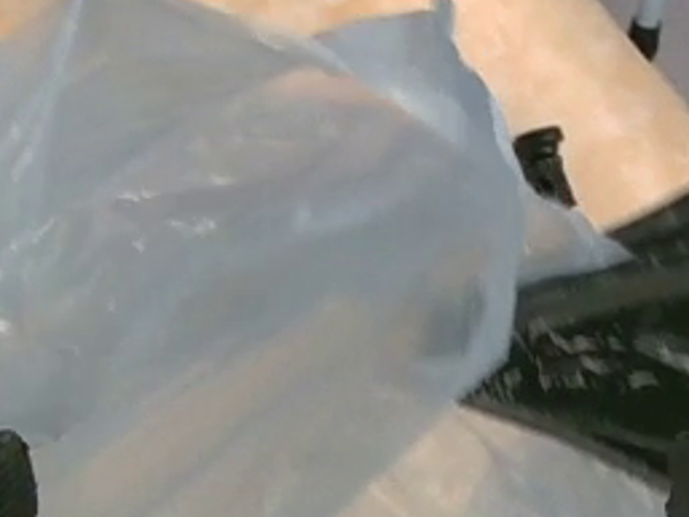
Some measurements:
| the point at (473, 229)-the point at (532, 129) closer to camera | point at (473, 229) |
| distance from camera to the point at (652, 448) (cm) | 18.9 |
| the point at (441, 400) depth (cm) | 19.6 |
